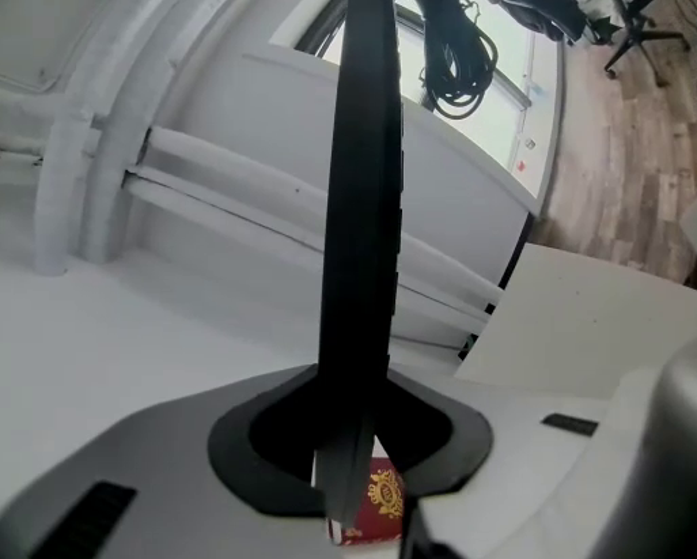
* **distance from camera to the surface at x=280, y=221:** 24.7 inches.
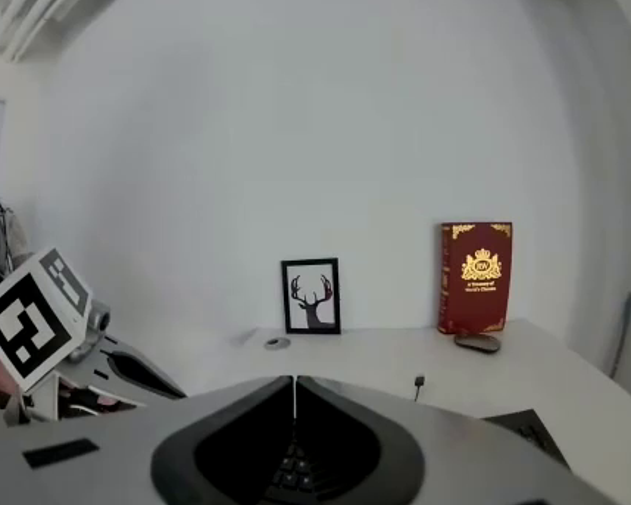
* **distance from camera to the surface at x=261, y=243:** 23.8 inches.
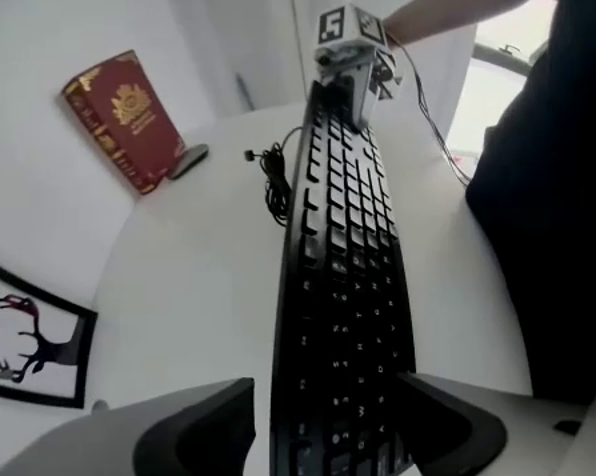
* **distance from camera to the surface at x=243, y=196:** 12.2 inches.
